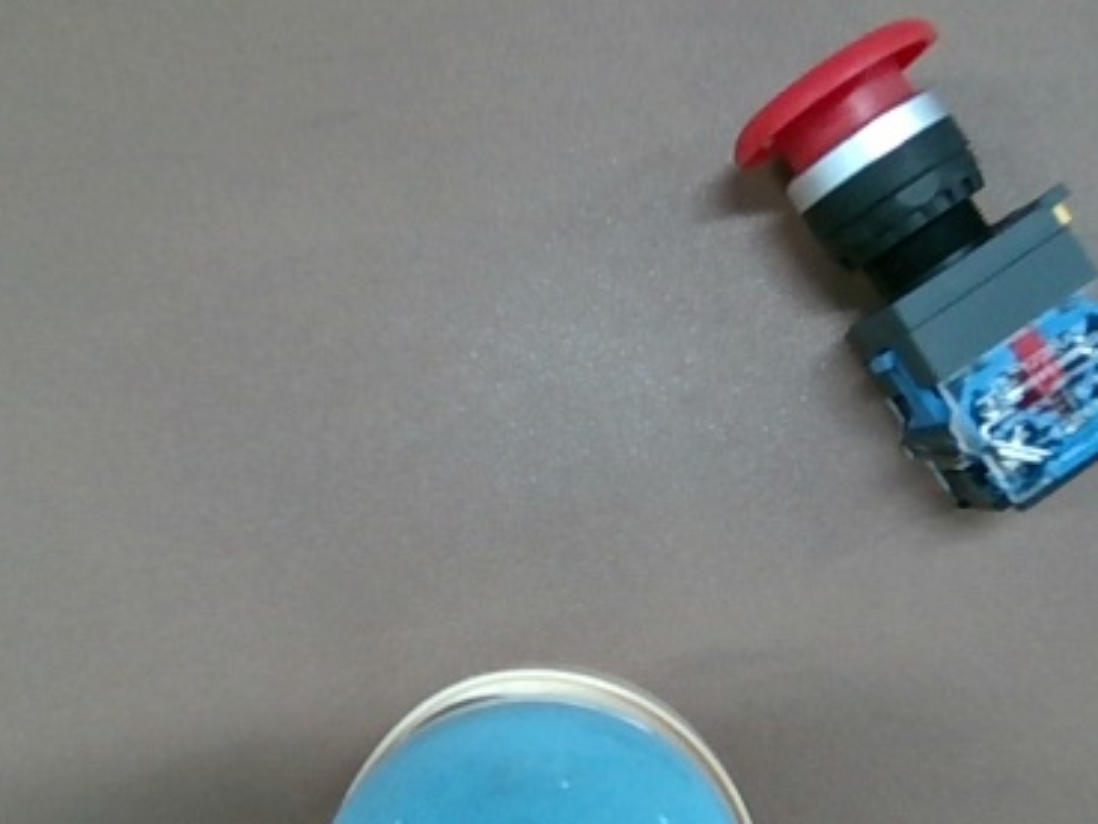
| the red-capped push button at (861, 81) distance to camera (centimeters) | 18.0 |
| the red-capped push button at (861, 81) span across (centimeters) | 1.2 |
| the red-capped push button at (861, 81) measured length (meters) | 0.037 |
